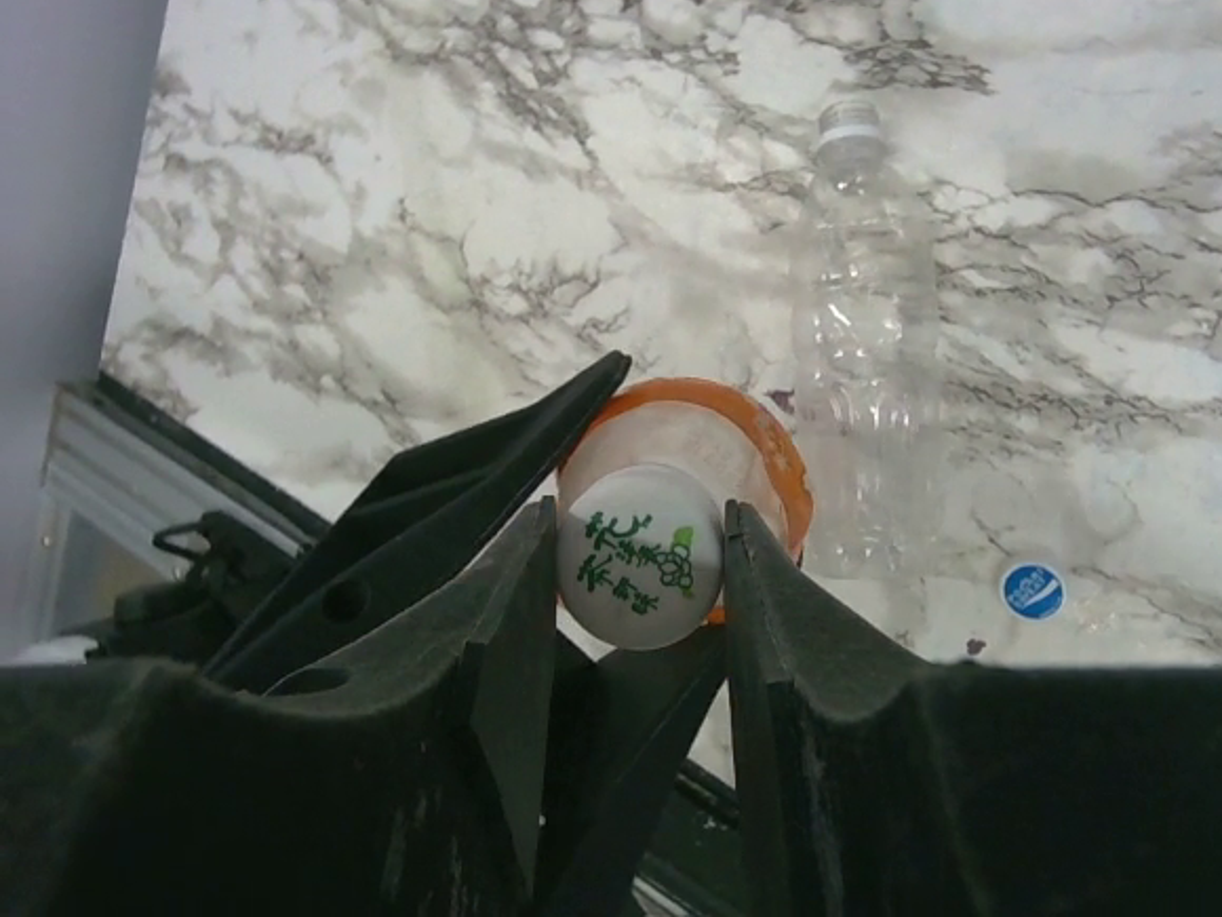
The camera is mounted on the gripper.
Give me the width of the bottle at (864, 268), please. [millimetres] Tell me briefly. Side to side, the width of the bottle at (864, 268) is about 69 millimeters.
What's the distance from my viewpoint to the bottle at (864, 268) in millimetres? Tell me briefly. From where the picture was taken, the bottle at (864, 268) is about 398 millimeters away.
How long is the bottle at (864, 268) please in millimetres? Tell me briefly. The estimate for the length of the bottle at (864, 268) is 226 millimeters.
